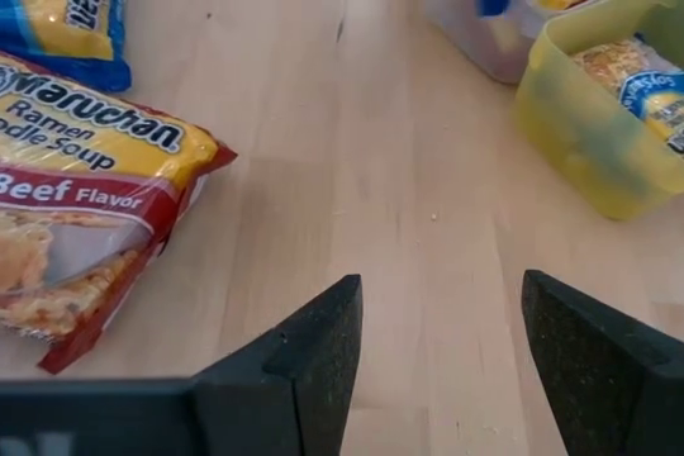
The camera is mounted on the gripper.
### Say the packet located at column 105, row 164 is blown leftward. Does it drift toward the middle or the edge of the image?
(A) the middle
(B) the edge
B

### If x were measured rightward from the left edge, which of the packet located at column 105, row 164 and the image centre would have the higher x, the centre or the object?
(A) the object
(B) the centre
B

